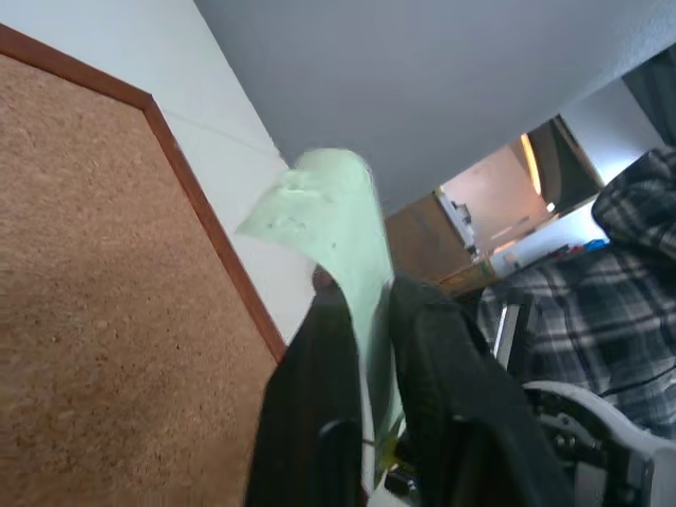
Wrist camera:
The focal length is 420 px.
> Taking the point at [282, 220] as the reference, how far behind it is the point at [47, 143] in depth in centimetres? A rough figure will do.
Around 10cm, I think.
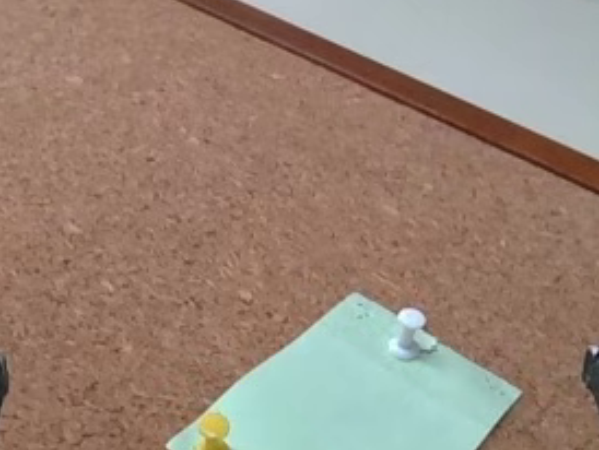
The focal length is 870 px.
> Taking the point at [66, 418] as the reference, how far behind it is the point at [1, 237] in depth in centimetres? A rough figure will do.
Around 4cm, I think.
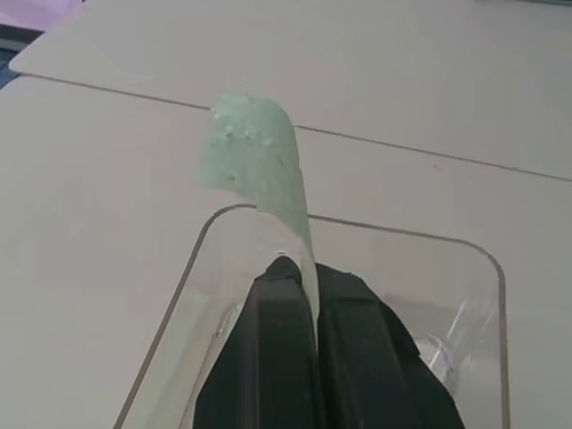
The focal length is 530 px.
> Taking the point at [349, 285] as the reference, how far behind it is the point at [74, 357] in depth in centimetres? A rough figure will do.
Around 14cm, I think.
